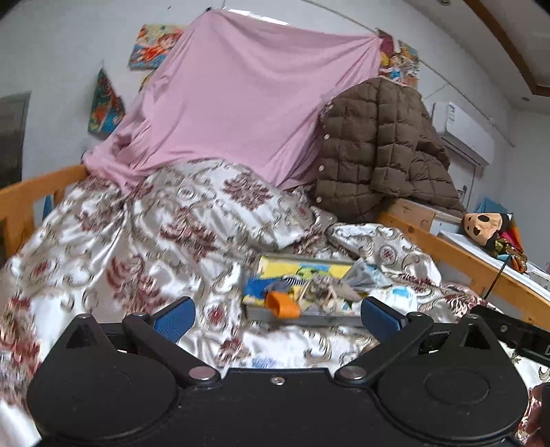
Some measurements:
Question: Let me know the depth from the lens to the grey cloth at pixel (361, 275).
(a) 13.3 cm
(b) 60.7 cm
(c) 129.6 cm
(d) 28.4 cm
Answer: b

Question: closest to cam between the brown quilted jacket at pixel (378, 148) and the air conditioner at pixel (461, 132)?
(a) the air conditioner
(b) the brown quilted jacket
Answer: b

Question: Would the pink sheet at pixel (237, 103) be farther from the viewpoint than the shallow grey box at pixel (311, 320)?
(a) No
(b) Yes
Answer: b

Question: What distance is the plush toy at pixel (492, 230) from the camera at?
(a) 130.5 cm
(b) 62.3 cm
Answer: b

